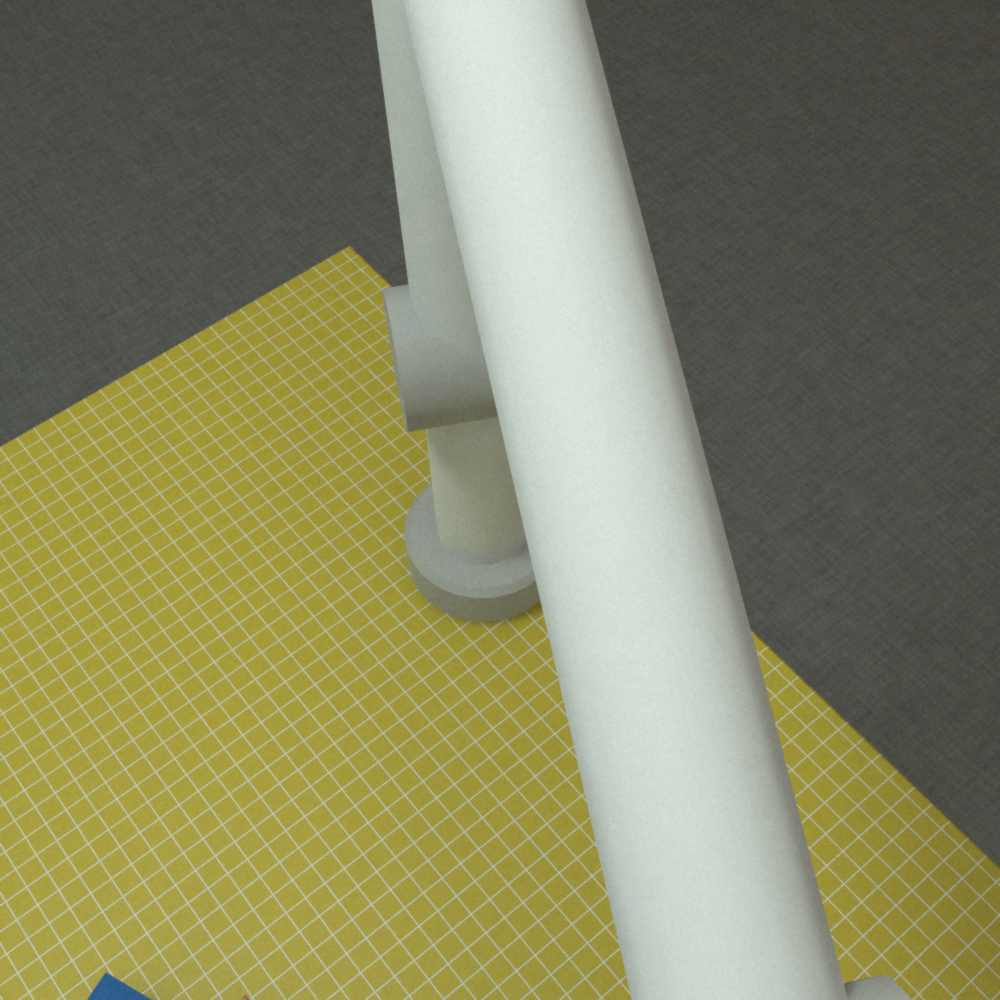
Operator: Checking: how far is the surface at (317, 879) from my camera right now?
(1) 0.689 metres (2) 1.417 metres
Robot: (1)
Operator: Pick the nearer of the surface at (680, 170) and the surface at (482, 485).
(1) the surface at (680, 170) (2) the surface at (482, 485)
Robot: (2)
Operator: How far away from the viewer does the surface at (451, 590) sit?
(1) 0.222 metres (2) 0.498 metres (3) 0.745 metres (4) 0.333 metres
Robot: (3)
